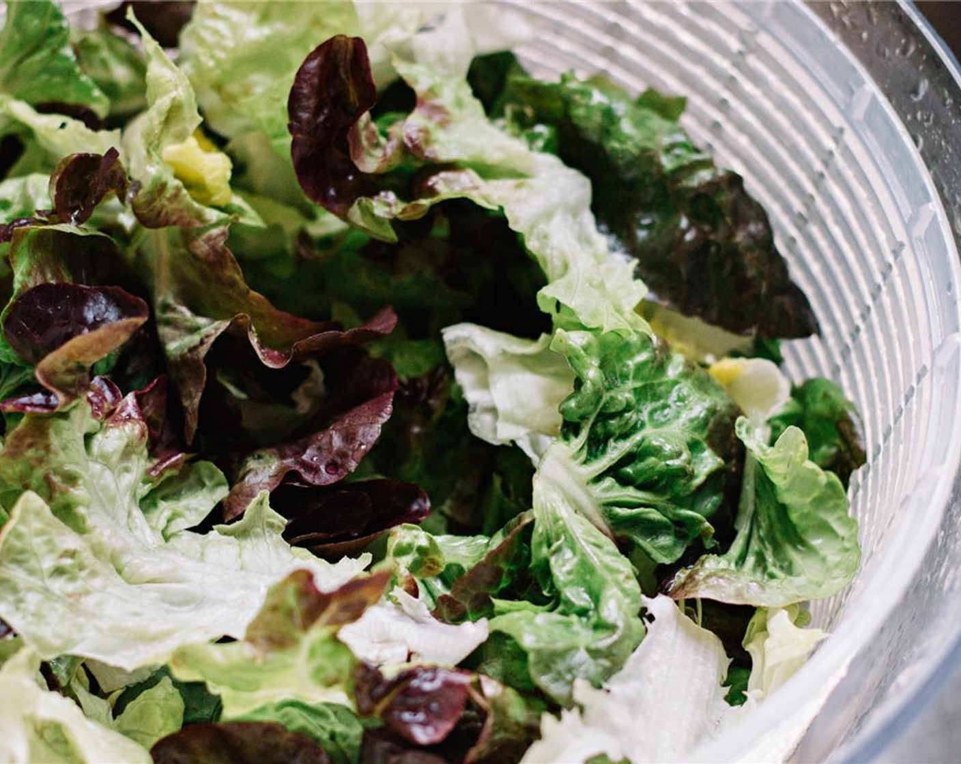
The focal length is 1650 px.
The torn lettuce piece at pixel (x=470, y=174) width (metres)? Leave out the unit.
0.049
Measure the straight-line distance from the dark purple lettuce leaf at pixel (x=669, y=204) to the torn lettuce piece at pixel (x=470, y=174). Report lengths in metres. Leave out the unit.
0.051
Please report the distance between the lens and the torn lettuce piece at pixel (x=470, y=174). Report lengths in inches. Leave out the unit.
15.4
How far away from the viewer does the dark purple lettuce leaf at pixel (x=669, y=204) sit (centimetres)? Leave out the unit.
40.5
